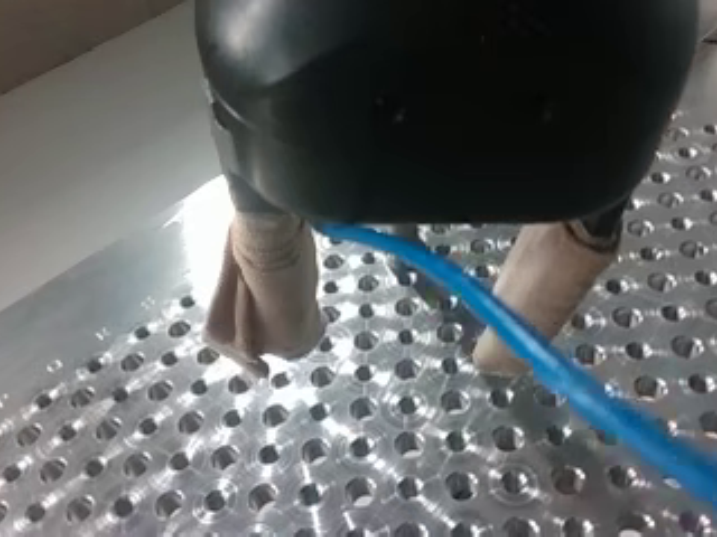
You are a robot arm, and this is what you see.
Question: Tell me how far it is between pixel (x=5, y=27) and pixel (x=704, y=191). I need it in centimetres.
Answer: ~241.3 cm.

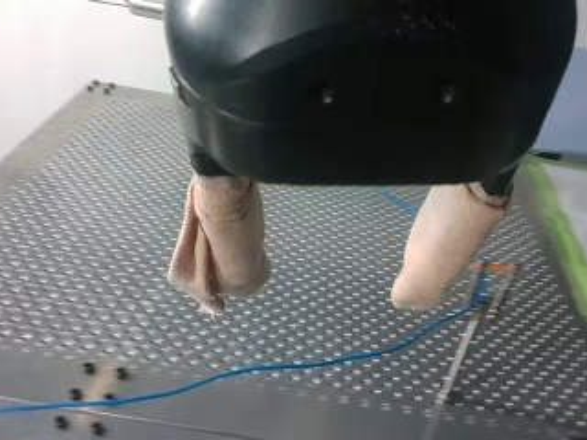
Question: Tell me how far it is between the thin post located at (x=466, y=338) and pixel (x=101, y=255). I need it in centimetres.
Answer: ~41.6 cm.

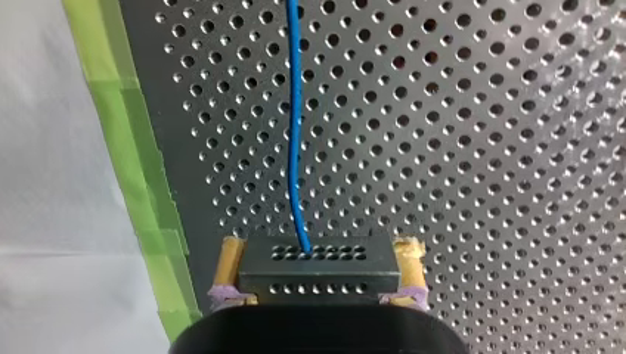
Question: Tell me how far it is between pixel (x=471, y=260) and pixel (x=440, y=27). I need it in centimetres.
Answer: ~18.1 cm.

